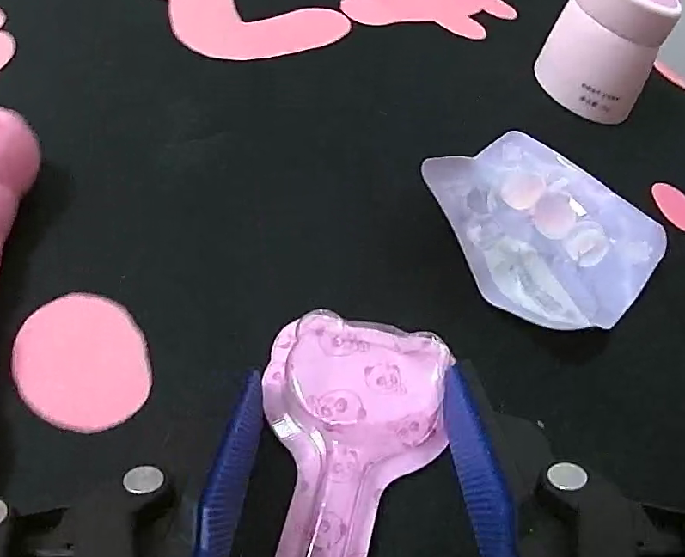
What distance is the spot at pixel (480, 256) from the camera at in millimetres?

161 mm

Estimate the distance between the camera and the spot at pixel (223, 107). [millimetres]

188 mm

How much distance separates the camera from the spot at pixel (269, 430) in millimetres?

126 mm

